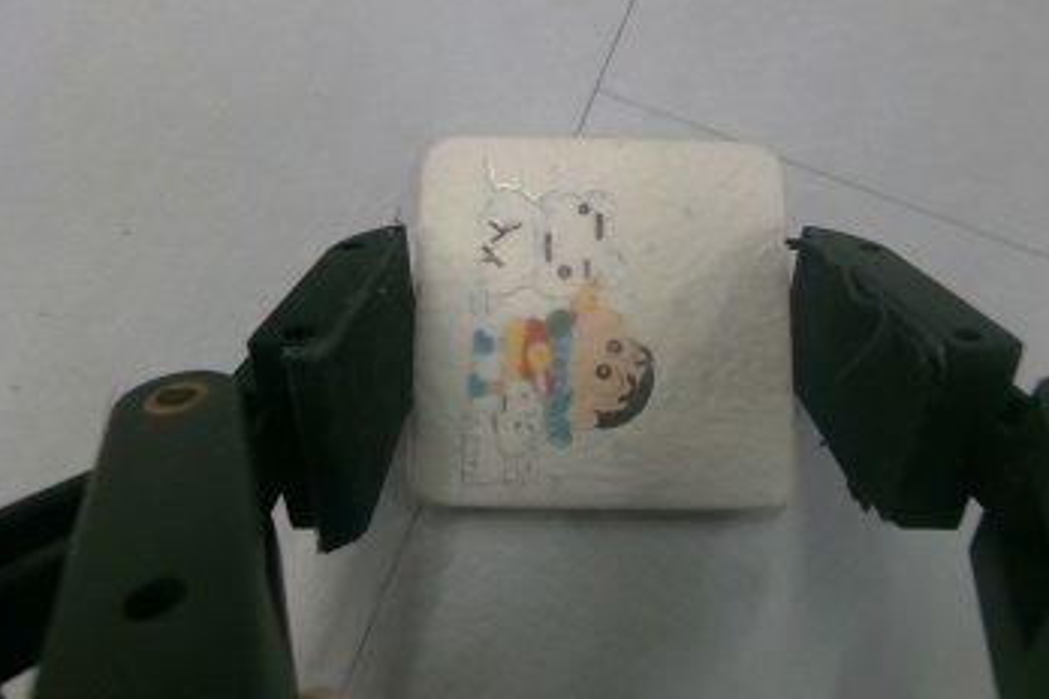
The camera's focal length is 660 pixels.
The 3D distance between the tile at pixel x=963, y=91 and the cartoon card at pixel x=604, y=369 comes to 8.1 cm.
The scene depth at the tile at pixel x=963, y=91 is 11.0 cm.
In this image, the depth of the cartoon card is roughly 8.7 cm.
The width of the cartoon card is 5.0 cm.
